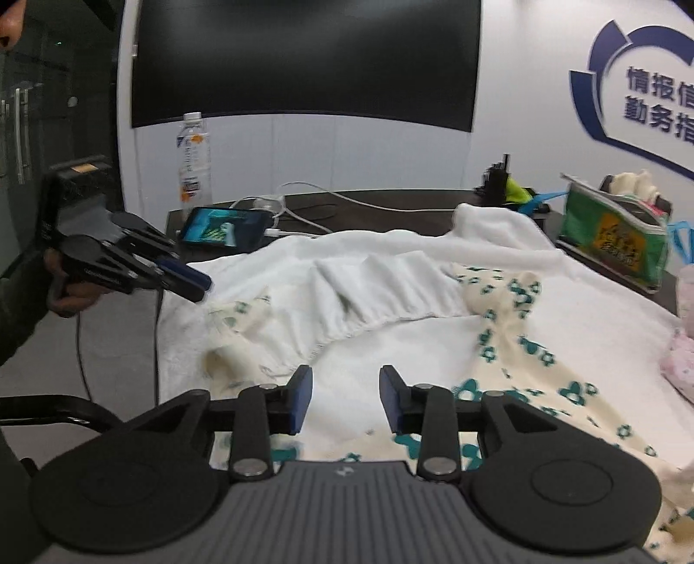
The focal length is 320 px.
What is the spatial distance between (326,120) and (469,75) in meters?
1.300

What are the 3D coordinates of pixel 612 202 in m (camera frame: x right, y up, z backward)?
(0.529, 0.186, -0.463)

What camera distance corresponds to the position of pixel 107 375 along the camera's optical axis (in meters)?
1.094

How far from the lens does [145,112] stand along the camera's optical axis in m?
1.294

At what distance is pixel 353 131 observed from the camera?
190.3 cm

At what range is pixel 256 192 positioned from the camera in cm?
185.2

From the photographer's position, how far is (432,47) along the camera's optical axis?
1.773m

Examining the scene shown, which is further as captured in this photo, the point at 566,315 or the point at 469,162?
the point at 469,162

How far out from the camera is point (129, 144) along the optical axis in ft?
4.440

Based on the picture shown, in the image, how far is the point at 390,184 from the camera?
2223 mm

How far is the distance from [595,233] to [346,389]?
63.1cm

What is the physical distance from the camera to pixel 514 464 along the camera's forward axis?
0.053 metres

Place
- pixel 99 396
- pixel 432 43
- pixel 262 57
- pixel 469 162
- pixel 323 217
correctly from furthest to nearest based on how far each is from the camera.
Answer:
pixel 469 162 → pixel 432 43 → pixel 262 57 → pixel 99 396 → pixel 323 217

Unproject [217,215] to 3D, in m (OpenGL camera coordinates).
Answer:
(-0.205, 0.127, -0.474)

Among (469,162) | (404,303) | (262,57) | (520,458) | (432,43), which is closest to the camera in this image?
(520,458)

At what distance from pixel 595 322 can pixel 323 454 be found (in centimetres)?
37.3

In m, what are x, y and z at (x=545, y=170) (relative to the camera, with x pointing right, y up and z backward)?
(1.659, 1.043, -2.181)

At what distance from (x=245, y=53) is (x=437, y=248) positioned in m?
1.728

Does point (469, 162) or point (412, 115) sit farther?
point (469, 162)

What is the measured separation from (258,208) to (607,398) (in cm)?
61.6

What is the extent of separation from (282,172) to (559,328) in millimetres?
1847

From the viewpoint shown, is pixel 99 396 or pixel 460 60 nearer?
pixel 99 396

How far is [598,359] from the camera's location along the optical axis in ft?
0.883
